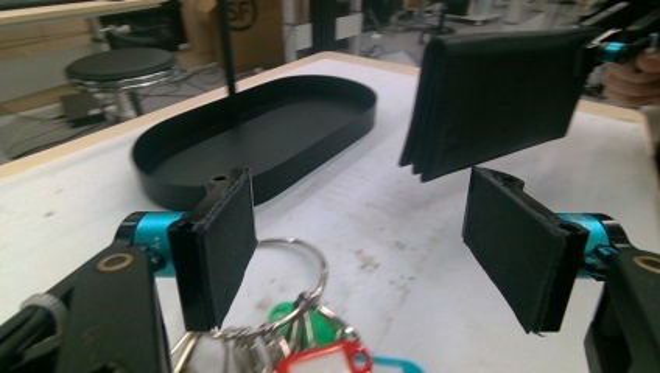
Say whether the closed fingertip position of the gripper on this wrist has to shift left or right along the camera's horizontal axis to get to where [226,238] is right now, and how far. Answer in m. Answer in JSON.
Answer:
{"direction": "left", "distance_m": 0.035}

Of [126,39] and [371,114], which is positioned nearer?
[371,114]

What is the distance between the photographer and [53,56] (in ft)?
4.692

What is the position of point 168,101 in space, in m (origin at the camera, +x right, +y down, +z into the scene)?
(-1.003, -0.528, 2.092)

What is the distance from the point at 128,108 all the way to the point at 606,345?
2.137 meters

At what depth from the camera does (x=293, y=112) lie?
1.464 ft

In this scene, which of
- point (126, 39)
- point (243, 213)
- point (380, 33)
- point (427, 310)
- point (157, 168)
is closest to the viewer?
point (243, 213)

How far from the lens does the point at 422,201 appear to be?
29.4cm

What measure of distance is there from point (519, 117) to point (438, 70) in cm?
9.9

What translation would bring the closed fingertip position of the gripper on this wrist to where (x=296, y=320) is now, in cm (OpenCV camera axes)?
(-2.7, 6.4, 6.5)

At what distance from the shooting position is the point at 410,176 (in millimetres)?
326

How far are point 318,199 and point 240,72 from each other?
2.524 metres

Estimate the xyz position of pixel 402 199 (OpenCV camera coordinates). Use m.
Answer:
(0.063, 0.012, 0.295)

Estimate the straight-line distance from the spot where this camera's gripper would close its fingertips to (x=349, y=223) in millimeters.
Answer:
159

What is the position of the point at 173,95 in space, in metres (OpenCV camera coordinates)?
(-1.025, -0.596, 2.202)

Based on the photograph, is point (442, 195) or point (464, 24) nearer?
point (442, 195)

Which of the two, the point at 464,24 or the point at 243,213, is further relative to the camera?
the point at 464,24

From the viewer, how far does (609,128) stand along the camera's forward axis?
0.417 meters

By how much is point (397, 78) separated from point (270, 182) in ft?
1.212

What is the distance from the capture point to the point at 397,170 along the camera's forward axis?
0.334m

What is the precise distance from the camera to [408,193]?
30.4cm

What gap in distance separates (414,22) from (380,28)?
0.462 m

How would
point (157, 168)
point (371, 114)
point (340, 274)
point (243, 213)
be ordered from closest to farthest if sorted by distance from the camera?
point (243, 213) < point (340, 274) < point (157, 168) < point (371, 114)

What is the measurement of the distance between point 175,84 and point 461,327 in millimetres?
2592

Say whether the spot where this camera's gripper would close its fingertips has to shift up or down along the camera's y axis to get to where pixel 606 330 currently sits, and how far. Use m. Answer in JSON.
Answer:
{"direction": "down", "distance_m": 0.021}

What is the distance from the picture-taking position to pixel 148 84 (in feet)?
3.258

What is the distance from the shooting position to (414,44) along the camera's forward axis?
3309 millimetres
